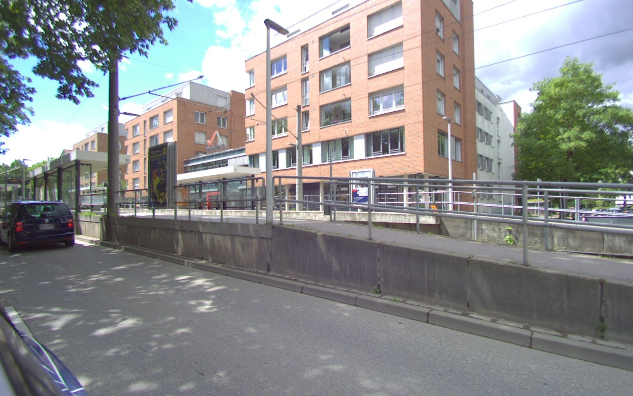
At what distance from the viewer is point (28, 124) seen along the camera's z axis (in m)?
26.9

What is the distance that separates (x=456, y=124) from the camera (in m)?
26.0

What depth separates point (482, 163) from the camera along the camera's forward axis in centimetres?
3551

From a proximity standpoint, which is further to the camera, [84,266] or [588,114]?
[588,114]

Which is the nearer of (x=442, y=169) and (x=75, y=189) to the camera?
(x=75, y=189)

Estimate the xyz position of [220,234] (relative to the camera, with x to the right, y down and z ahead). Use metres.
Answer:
(-2.01, 0.81, 7.26)

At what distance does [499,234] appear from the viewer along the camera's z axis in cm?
1130

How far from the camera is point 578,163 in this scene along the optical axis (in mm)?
29019

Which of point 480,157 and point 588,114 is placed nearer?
point 588,114

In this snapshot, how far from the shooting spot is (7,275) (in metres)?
7.32

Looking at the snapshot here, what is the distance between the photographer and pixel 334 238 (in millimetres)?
5188

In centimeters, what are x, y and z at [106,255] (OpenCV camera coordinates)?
(-605, 169, 970)

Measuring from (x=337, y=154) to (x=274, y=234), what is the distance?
2064 cm

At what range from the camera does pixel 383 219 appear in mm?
13843

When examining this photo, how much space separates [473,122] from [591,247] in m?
21.4

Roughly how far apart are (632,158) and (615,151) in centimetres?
201

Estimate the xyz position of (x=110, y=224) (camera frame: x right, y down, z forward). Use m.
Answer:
(-7.35, 0.98, 12.01)

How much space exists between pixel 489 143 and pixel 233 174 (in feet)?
101

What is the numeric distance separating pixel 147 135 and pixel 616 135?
5354 centimetres

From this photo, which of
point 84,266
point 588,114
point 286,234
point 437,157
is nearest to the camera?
point 286,234

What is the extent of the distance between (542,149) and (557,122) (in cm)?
678

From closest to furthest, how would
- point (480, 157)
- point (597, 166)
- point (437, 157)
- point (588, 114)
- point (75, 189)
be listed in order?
point (75, 189) < point (437, 157) < point (588, 114) < point (597, 166) < point (480, 157)

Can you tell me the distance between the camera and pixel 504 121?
42457 mm
